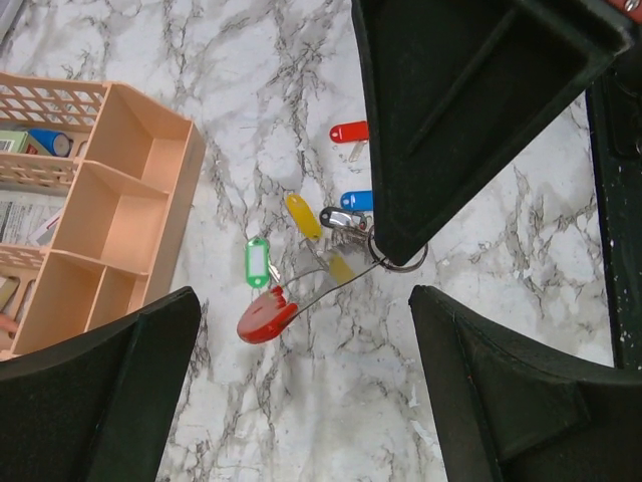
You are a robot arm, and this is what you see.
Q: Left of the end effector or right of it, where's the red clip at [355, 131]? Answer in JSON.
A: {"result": "right"}
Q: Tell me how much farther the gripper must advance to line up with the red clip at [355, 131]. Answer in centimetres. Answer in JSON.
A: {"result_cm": 29}
